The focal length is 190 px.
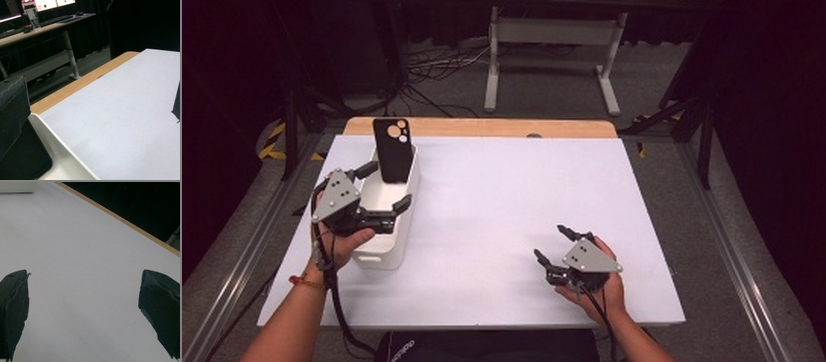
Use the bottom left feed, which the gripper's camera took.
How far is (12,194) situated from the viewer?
0.357 m

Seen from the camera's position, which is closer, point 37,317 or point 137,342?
point 37,317

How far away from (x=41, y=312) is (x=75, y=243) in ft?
0.502

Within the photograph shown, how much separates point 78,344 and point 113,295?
8.7cm

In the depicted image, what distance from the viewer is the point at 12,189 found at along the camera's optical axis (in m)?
0.354

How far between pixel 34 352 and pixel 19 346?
0.013 m

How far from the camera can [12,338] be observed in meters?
0.071

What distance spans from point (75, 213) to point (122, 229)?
111 mm

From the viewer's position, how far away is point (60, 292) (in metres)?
0.204

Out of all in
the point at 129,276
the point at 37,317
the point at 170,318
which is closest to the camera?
the point at 170,318

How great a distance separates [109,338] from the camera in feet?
0.599

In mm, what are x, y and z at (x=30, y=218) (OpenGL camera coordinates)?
(-103, 93, -308)

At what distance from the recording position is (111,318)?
0.204 meters

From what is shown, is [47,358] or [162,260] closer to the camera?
[47,358]

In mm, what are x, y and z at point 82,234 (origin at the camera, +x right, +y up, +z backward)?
(-14, 67, -333)

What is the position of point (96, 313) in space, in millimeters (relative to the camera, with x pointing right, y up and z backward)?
(6, -45, -201)

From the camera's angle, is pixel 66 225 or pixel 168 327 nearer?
pixel 168 327

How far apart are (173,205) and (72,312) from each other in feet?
5.548

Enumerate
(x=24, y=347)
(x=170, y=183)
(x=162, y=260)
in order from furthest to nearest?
(x=170, y=183) → (x=162, y=260) → (x=24, y=347)

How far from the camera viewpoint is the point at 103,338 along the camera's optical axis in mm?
180

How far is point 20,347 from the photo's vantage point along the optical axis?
141mm

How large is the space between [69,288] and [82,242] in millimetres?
117

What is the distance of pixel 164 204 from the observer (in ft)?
5.429
